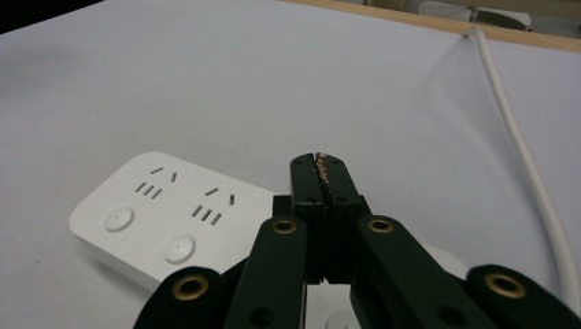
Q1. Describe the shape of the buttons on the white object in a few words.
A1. round, like small discs

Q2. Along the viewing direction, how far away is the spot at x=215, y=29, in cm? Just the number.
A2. 41.1

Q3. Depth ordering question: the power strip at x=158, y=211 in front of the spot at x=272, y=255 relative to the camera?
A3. No.

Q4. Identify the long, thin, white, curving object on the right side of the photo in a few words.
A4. a white power cord

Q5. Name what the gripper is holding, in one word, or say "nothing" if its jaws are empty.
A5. nothing

